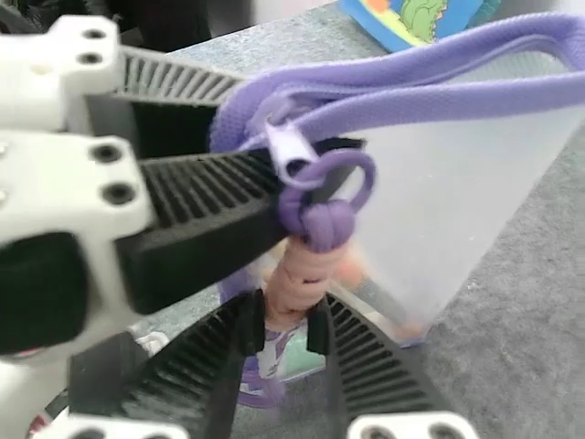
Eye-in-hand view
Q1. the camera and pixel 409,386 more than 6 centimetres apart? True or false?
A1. true

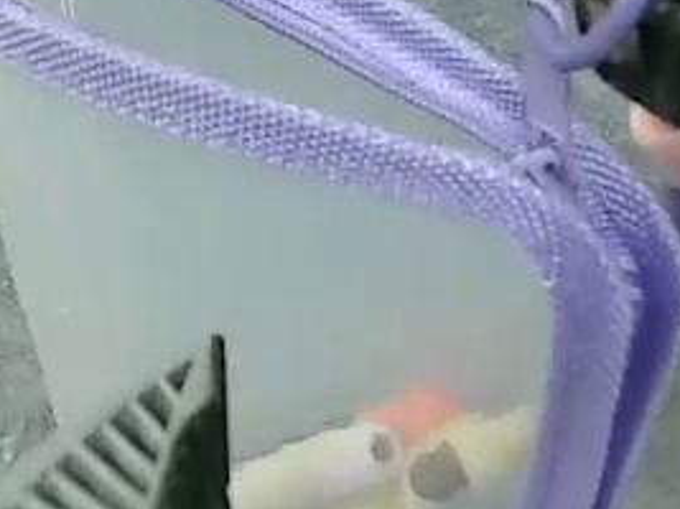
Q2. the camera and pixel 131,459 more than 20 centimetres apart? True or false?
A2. false

